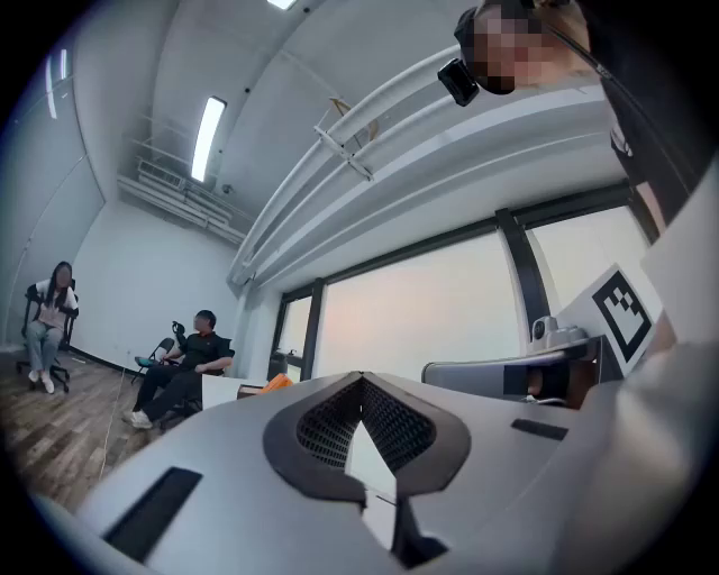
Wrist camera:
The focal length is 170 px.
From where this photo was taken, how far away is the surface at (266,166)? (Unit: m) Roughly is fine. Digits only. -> 1.95
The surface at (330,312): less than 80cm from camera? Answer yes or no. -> No
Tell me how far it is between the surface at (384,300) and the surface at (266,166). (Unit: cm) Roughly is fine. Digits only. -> 248
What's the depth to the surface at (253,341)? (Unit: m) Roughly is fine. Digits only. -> 2.03
